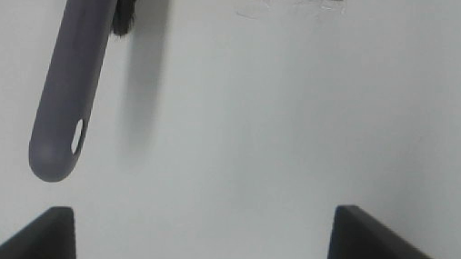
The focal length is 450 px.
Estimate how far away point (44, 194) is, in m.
0.393
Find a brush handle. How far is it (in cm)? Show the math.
Location: (84, 64)
Edges: (56, 40), (105, 53)
Span in the image = sqrt((105 - 56)**2 + (53 - 40)**2) = 51 px
Real span ~ 3.0 cm
Distance = focal length * real span / span in the image = 450 * 3.0 / 51 = 26.5 cm
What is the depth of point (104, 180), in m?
0.397
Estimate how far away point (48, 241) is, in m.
0.099
